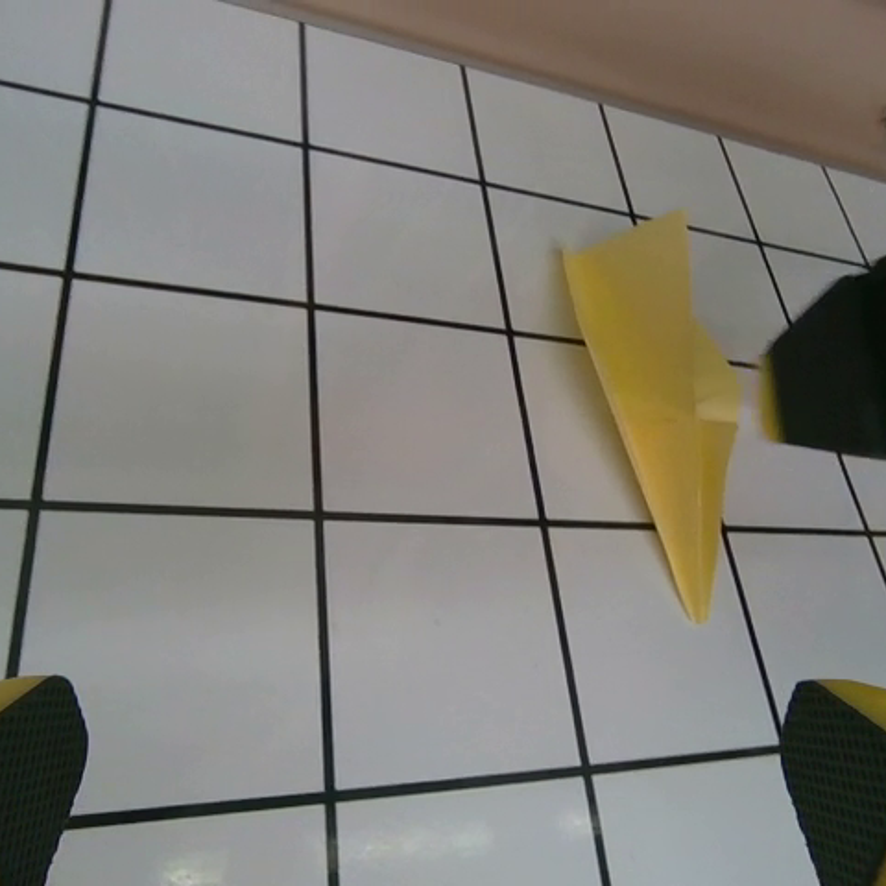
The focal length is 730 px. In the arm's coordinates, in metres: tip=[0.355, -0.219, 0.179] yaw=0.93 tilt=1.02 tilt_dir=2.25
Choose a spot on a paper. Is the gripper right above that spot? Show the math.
Paper: pixel (670, 386)
Going straight down, the gripper lands at: (235, 797)
Gap right in the picture ≈ 0.186 m
Gap up in the picture ≈ 0.186 m
Picture right, in the arm's axes = (cos(yaw), sin(yaw)) = (cos(0.93), sin(0.93)) = (0.598, 0.802)
Picture up, in the arm's axes = (-sin(yaw), cos(yaw)) = (-0.802, 0.598)
Move = gap right × picture right + gap up × picture up = 0.186 × (0.598, 0.802) + 0.186 × (-0.802, 0.598) = (-0.038, 0.260) m
New position = tip + move = (0.355, -0.219) + (-0.038, 0.260) = (0.317, 0.041) m
Length of the move = √((-0.038)² + 0.260²) = 0.263 m
Lined up (within 0.02 m)? 0.263 ≥ 0.02, so no
